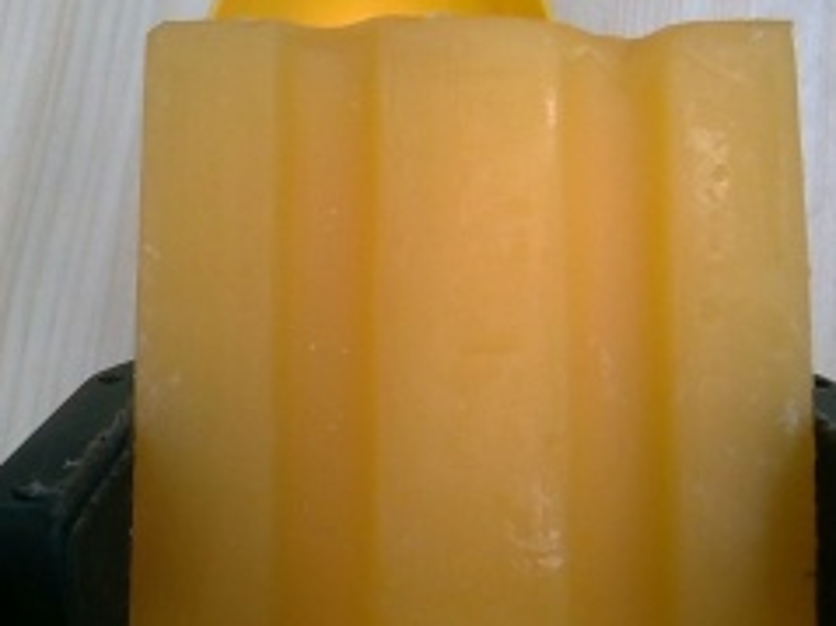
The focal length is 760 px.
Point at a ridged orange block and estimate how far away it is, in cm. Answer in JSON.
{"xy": [466, 407], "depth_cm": 7.1}
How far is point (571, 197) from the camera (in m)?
0.073
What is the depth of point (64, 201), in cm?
21.1
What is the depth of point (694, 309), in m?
0.073
